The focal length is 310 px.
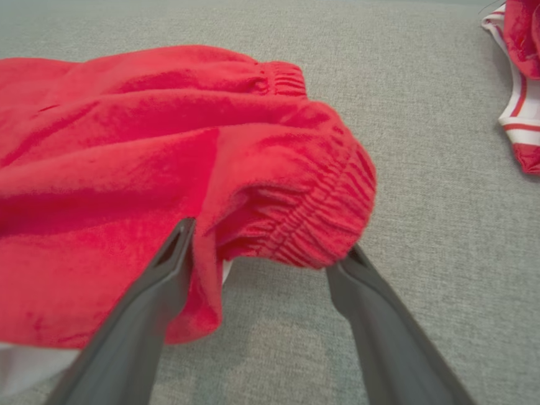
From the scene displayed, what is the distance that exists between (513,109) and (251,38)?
7.59 inches

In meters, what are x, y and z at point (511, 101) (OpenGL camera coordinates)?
(0.150, 0.063, -0.197)

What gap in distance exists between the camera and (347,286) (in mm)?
83

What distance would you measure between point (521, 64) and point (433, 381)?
0.223 meters

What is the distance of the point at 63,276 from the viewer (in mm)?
117

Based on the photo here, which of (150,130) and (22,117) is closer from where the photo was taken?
(150,130)

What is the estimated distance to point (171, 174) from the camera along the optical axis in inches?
4.75

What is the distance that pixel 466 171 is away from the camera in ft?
0.567

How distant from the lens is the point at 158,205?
0.413 feet

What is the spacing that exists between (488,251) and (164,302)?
14.8 centimetres

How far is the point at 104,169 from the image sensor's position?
118mm

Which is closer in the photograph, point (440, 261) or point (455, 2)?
point (440, 261)

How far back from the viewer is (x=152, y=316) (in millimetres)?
71

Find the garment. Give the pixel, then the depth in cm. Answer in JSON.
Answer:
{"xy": [110, 164], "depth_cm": 11.8}

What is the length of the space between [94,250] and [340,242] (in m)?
0.101

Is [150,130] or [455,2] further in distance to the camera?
[455,2]

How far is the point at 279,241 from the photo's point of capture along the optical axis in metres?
0.094

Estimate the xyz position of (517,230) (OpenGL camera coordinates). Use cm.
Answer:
(11.9, -1.4, -15.4)
